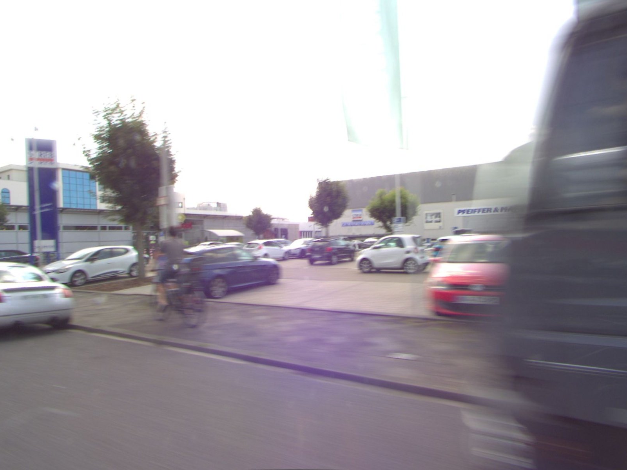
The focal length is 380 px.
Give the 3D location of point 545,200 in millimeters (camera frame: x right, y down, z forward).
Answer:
(978, -138, 1680)

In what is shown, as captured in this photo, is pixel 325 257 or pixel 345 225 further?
pixel 345 225

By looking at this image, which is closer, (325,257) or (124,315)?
(124,315)

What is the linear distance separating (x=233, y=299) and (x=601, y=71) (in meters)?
9.47

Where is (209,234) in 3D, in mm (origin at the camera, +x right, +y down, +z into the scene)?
(-14618, -142, 53131)

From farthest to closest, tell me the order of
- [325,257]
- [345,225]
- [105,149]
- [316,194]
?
[345,225], [316,194], [325,257], [105,149]

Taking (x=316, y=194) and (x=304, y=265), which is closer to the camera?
(x=304, y=265)

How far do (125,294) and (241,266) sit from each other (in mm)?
3541

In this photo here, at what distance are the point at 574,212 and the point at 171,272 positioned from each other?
22.2ft

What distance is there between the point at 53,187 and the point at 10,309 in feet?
39.4

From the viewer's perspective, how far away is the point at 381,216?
4216 centimetres

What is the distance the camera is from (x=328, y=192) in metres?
27.5

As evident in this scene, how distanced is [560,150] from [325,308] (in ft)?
21.4

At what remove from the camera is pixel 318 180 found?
2838 centimetres

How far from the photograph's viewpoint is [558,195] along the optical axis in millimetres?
1588

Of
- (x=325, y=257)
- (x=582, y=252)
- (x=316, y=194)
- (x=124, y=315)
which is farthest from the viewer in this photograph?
(x=316, y=194)

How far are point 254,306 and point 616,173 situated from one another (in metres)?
7.42

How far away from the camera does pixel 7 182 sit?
58.7m

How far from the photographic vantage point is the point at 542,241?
1670 mm

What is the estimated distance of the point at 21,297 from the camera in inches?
262

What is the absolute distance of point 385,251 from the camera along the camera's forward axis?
15.8m

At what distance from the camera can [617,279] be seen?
1491mm

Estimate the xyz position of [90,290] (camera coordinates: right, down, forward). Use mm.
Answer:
(-7281, 1755, 12181)
